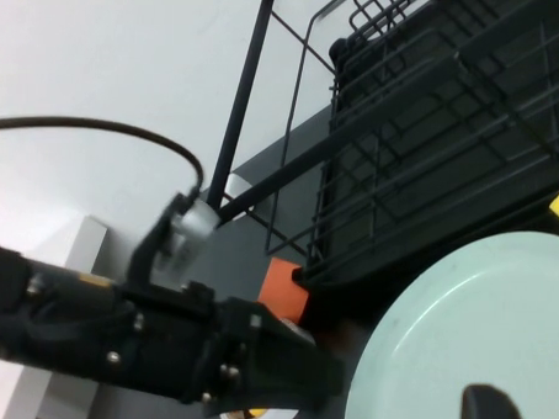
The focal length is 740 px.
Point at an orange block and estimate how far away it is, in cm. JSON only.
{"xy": [282, 287], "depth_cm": 58.5}
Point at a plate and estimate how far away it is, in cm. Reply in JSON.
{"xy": [491, 356], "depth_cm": 43.6}
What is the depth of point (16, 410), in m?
0.859
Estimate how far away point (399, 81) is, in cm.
66.3
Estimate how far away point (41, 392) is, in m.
0.888
